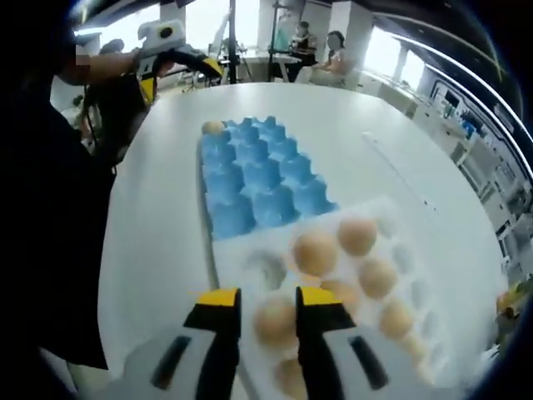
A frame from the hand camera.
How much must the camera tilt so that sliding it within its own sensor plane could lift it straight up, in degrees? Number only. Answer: 52
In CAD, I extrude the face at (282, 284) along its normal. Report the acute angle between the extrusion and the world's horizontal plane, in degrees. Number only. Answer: 88
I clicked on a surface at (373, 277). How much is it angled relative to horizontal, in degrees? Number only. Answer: 34
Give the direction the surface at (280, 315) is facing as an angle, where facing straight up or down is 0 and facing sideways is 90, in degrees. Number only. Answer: 10
